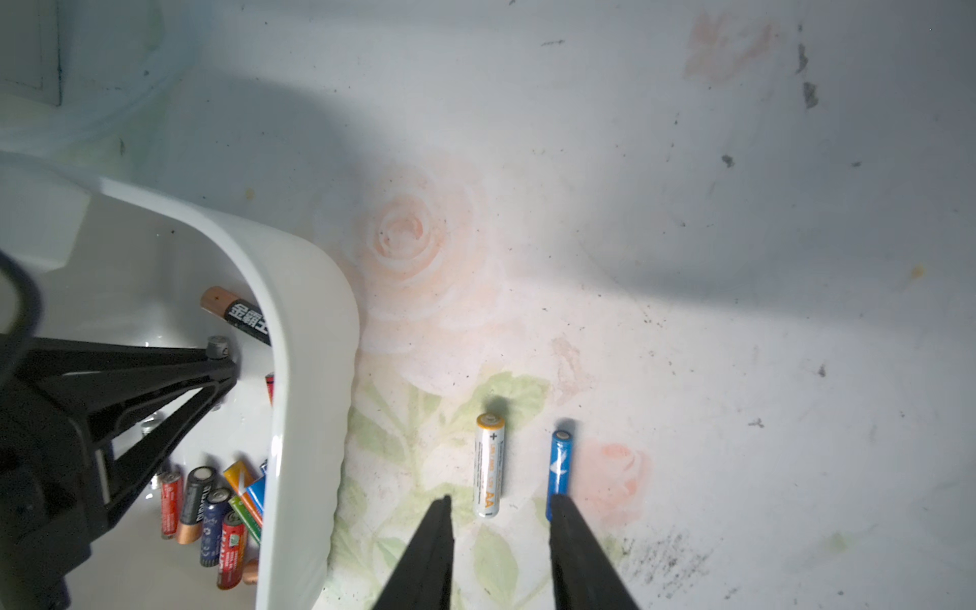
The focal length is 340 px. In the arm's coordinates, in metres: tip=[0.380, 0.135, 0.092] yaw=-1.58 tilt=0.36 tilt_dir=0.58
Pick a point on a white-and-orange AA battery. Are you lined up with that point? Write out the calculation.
White-and-orange AA battery: pixel (489, 439)
Going straight down, the gripper lands at: (525, 393)
Error right in the image ≈ -0.016 m
Error up in the image ≈ -0.018 m
Image right, in the arm's axes = (cos(yaw), sin(yaw)) = (cos(-1.58), sin(-1.58)) = (-0.009, -1.000)
Image up, in the arm's axes = (-sin(yaw), cos(yaw)) = (1.000, -0.009)
Move = error right × image right + error up × image up = -0.016 × (-0.009, -1.000) + (-0.018) × (1.000, -0.009) = (-0.018, 0.016) m
New position = tip + move = (0.380, 0.135) + (-0.018, 0.016) = (0.362, 0.151) m
Distance to move = √((-0.018)² + 0.016²) = 0.024 m
Lined up (within 0.02 m)? 0.024 ≥ 0.02, so no
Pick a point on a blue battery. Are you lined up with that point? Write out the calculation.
Blue battery: pixel (218, 498)
Going straight down, the gripper lands at: (525, 393)
Error right in the image ≈ -0.193 m
Error up in the image ≈ -0.080 m
Image right, in the arm's axes = (cos(yaw), sin(yaw)) = (cos(-1.58), sin(-1.58)) = (-0.009, -1.000)
Image up, in the arm's axes = (-sin(yaw), cos(yaw)) = (1.000, -0.009)
Move = error right × image right + error up × image up = -0.193 × (-0.009, -1.000) + (-0.080) × (1.000, -0.009) = (-0.078, 0.194) m
New position = tip + move = (0.380, 0.135) + (-0.078, 0.194) = (0.302, 0.329) m
Distance to move = √((-0.078)² + 0.194²) = 0.209 m
Lined up (within 0.02 m)? 0.209 ≥ 0.02, so no
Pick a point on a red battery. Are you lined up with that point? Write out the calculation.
Red battery: pixel (171, 481)
Going straight down, the gripper lands at: (525, 393)
Error right in the image ≈ -0.230 m
Error up in the image ≈ -0.074 m
Image right, in the arm's axes = (cos(yaw), sin(yaw)) = (cos(-1.58), sin(-1.58)) = (-0.009, -1.000)
Image up, in the arm's axes = (-sin(yaw), cos(yaw)) = (1.000, -0.009)
Move = error right × image right + error up × image up = -0.230 × (-0.009, -1.000) + (-0.074) × (1.000, -0.009) = (-0.072, 0.231) m
New position = tip + move = (0.380, 0.135) + (-0.072, 0.231) = (0.308, 0.366) m
Distance to move = √((-0.072)² + 0.231²) = 0.242 m
Lined up (within 0.02 m)? 0.242 ≥ 0.02, so no
